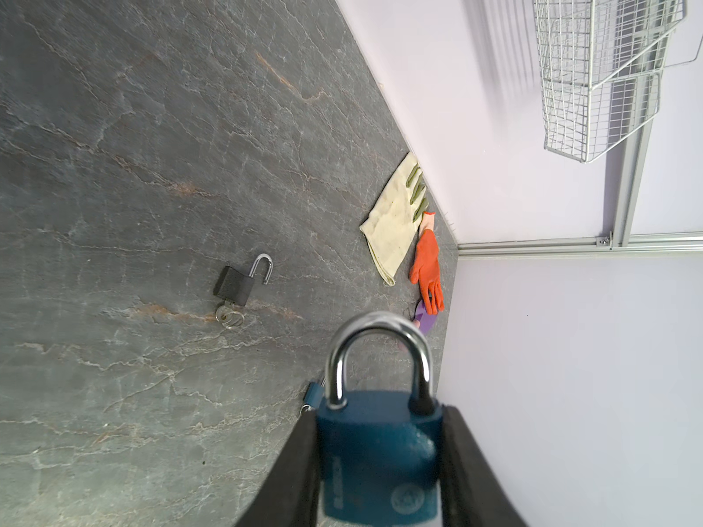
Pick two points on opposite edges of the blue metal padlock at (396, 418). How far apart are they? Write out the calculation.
Physical size ≈ 3.5 cm
Edge pixels: (317, 418), (441, 418)
Size in pixels = 441 - 317 = 124 px
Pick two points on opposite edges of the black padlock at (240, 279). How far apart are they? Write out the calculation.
Physical size ≈ 6.8 cm
Edge pixels: (222, 298), (267, 254)
Size in pixels = √((267 - 222)² + (298 - 254)²) = 63 px
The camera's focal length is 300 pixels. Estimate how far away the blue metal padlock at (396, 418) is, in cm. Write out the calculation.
Distance = focal length × physical size / size in pixels = 300 × 3.5 / 124 = 8.5 cm
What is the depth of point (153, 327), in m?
0.241
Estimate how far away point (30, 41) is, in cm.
18.9
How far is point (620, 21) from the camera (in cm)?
39.0
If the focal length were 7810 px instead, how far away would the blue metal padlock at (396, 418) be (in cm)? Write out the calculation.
Distance = focal length × physical size / size in pixels = 7810 × 3.5 / 124 = 220.4 cm
